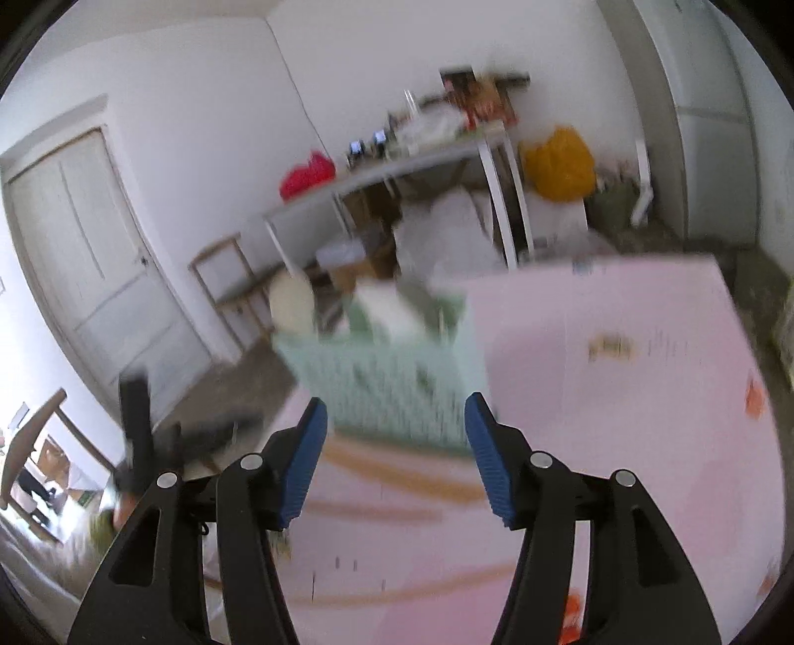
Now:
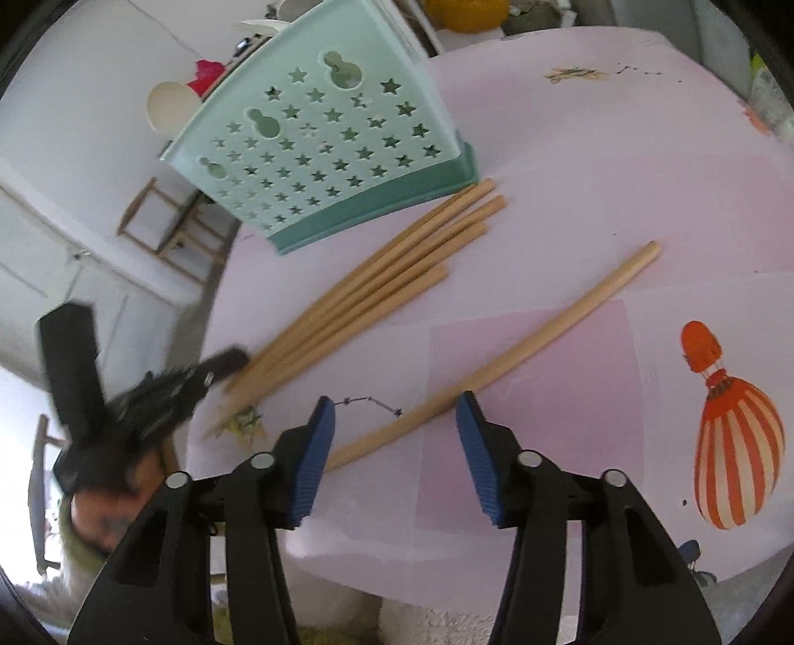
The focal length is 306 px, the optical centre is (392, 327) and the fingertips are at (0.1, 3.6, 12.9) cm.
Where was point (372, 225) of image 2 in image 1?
[405, 457]
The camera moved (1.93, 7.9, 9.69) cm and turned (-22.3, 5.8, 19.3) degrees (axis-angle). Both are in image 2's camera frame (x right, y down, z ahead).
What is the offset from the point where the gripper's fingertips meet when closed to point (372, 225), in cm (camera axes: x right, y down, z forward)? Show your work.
Same point in image 1: (405, 457)
Lens distortion: too large to triangulate
Depth by eye ≈ 20.5 cm
Right of the camera ≈ -1.4 cm
Down from the camera ≈ -7.1 cm
Offset = (right, down, depth) - fingertips = (-1.4, -7.1, 20.5) - (0.1, 3.6, 12.9) = (-1.5, -10.7, 7.6) cm
Between the fingers? no
